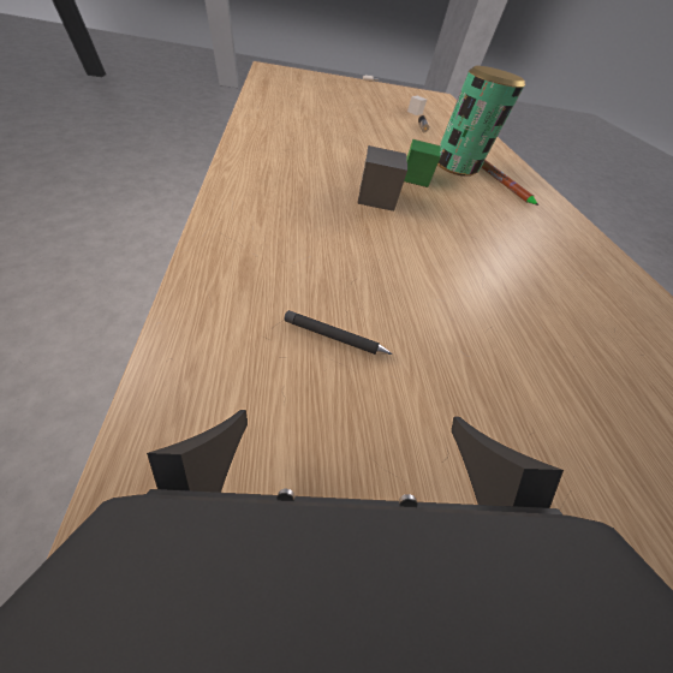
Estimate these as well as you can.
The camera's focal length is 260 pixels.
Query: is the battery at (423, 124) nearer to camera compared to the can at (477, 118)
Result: no
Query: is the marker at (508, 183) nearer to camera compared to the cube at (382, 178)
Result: no
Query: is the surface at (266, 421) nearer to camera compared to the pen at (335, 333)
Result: yes
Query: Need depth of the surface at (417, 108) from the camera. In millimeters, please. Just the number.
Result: 550
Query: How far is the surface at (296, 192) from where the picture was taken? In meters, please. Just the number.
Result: 0.310
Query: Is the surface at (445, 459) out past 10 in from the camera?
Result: no
